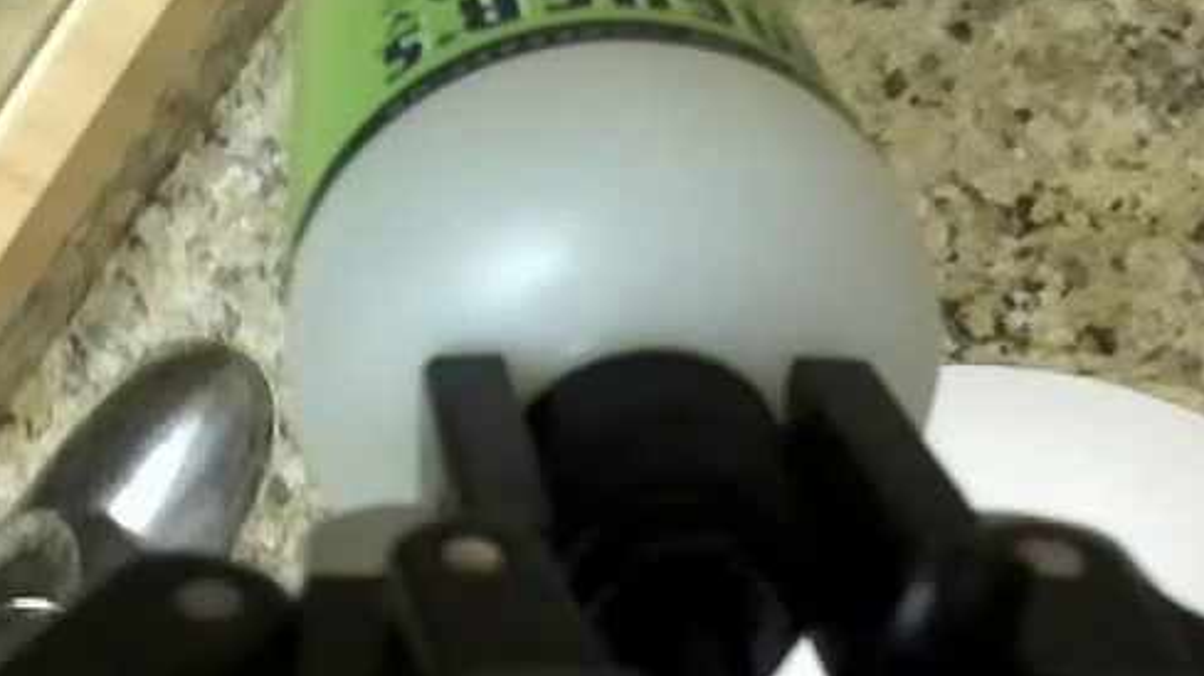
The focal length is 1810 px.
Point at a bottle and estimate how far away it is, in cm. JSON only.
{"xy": [590, 183], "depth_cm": 17.3}
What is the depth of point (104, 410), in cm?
47.5
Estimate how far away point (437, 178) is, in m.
0.179
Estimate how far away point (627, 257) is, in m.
0.170
